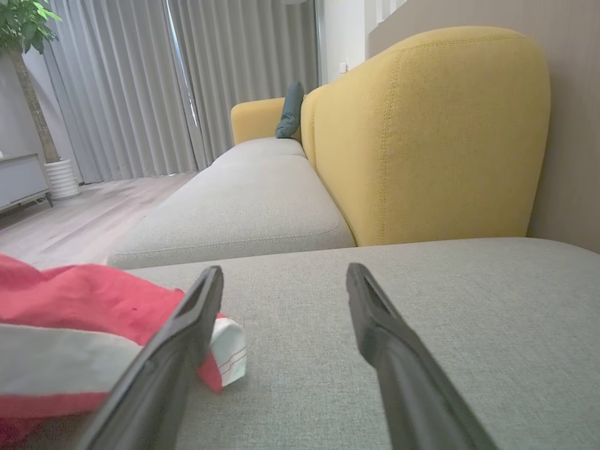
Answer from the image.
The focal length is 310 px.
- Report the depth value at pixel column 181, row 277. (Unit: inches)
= 16.5
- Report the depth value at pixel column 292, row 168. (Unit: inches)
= 49.2
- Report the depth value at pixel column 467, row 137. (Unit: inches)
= 21.1
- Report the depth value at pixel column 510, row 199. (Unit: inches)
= 22.8
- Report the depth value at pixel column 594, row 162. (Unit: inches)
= 19.5
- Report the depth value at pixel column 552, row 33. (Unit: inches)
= 22.1
